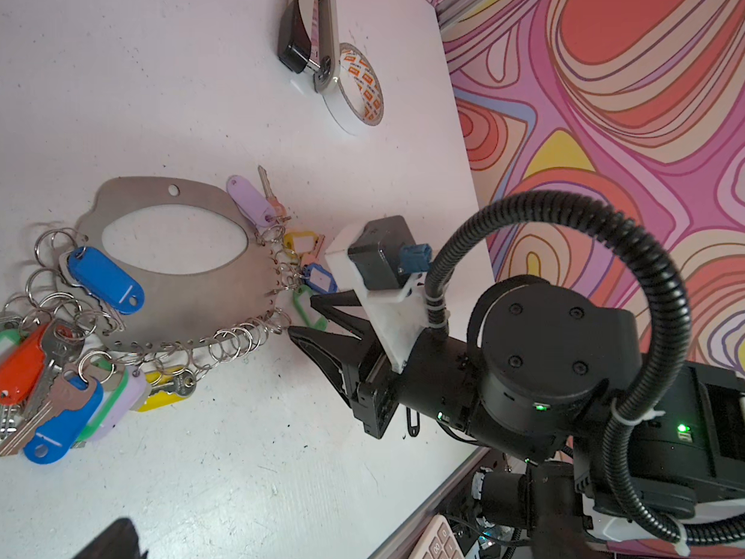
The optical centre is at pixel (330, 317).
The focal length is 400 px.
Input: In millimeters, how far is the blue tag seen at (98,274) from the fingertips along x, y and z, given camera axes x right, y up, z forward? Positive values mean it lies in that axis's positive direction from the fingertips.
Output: -145, 74, 153
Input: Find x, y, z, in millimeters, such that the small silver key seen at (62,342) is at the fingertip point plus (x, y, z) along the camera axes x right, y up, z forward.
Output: -157, 36, 138
